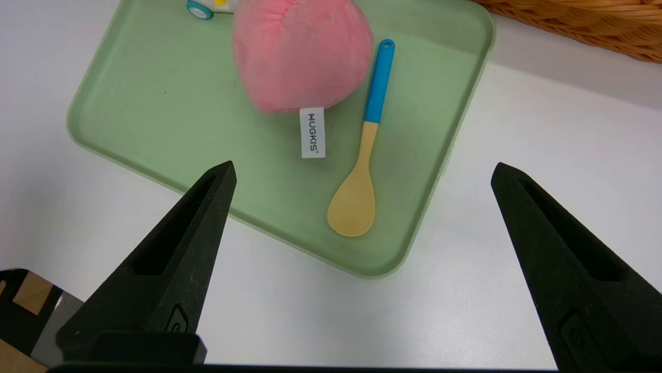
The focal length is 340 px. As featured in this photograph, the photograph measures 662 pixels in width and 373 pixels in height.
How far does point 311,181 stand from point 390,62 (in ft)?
0.43

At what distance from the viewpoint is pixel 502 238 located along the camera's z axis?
0.29 m

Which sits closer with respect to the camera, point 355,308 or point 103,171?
point 355,308

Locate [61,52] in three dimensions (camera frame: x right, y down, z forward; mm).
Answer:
(-315, -157, 384)

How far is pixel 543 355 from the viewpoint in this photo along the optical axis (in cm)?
26.9

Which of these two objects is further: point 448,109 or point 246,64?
point 448,109

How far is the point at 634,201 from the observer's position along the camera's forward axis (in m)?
0.27

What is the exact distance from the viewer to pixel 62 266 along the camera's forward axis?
1.141 ft

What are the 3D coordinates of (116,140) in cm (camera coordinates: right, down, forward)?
(-23.2, -5.2, 35.5)

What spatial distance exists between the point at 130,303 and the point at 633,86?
0.39 metres

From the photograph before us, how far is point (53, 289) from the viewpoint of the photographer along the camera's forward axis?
0.47m

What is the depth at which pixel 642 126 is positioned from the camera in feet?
0.92

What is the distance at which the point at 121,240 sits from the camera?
0.34 metres

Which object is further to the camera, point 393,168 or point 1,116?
point 1,116

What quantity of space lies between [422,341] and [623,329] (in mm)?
248

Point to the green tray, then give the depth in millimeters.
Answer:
(155, 104), 354 millimeters

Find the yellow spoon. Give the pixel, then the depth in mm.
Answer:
[362,171], 305 mm

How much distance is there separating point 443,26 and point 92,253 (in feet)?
1.37

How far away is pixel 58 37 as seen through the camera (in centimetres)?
38.7
